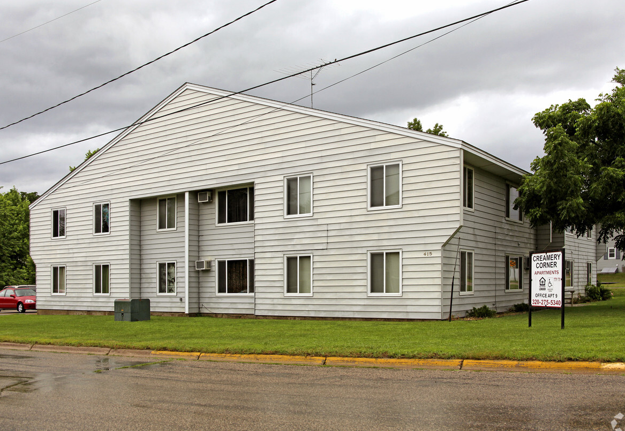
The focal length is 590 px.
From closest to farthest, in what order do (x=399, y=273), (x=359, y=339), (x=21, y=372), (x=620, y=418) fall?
1. (x=620, y=418)
2. (x=21, y=372)
3. (x=359, y=339)
4. (x=399, y=273)

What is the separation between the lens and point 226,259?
2459 centimetres

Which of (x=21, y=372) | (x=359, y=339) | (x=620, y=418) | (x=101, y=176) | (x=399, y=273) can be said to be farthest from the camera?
(x=101, y=176)

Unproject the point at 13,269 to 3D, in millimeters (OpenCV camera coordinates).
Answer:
(-32103, 5750, 63044)

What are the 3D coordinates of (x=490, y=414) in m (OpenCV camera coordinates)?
(2.11, 2.35, 6.97)

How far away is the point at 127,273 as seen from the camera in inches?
1072

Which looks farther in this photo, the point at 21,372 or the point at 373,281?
the point at 373,281

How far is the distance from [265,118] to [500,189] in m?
9.66

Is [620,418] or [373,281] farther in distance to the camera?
[373,281]

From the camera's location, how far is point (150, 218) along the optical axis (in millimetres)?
27392

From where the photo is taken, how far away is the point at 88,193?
96.4ft

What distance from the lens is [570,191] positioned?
19705 mm

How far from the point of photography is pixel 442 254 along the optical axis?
1876cm

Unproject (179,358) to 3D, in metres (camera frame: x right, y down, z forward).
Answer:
(-2.99, 3.23, 13.24)

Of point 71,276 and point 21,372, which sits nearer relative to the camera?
point 21,372

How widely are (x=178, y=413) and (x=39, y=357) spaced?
8.20 m

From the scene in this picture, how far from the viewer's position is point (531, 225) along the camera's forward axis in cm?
2243

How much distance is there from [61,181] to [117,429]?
26.6 meters

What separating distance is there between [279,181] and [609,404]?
16.4m

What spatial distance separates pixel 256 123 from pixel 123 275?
10111 mm

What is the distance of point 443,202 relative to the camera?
61.6 ft

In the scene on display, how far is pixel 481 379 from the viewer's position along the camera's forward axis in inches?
369

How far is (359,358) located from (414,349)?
1.12 meters
